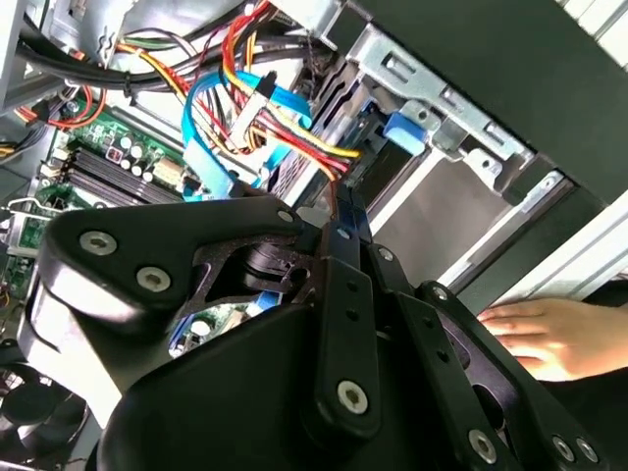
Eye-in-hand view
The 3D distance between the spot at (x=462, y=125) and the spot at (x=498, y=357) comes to 8.4 centimetres.
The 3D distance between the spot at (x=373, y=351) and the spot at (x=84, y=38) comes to 24.3 centimetres.
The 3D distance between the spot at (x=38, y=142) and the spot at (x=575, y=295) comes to 53.1 centimetres.
